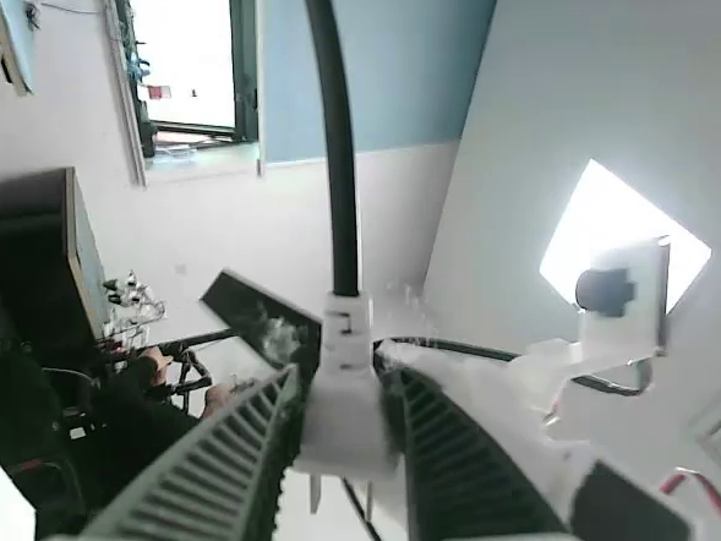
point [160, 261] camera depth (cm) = 256.1
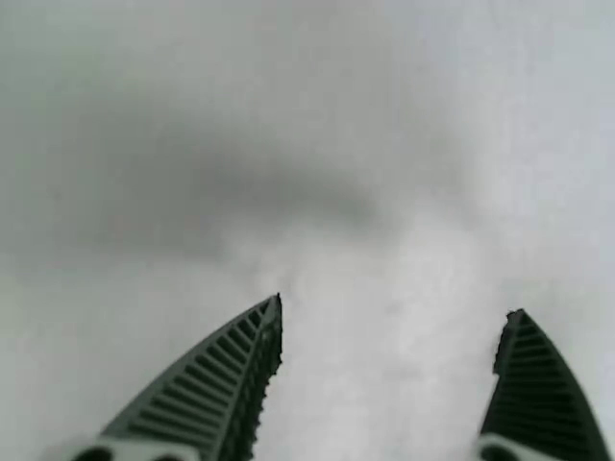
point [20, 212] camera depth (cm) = 14.1
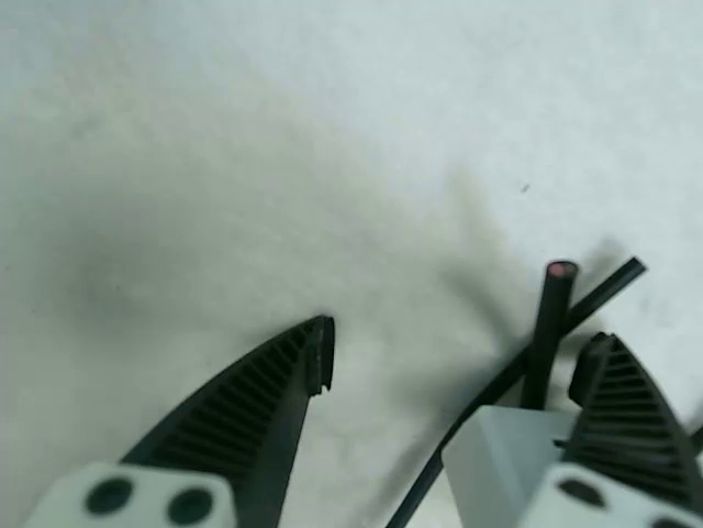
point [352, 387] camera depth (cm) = 13.6
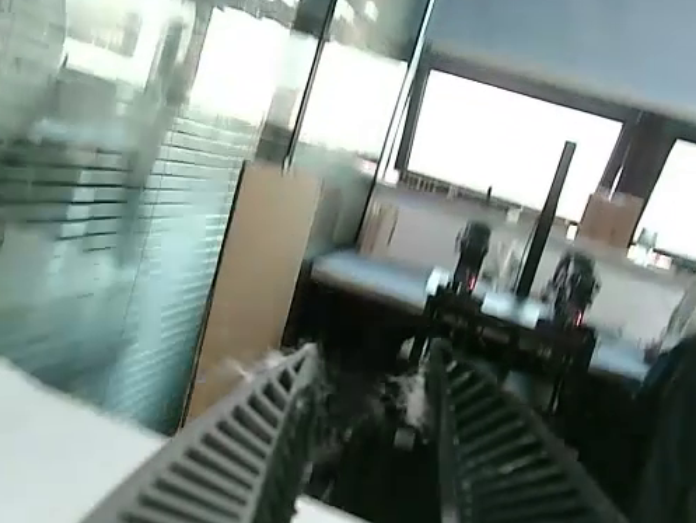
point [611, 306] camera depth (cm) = 216.4
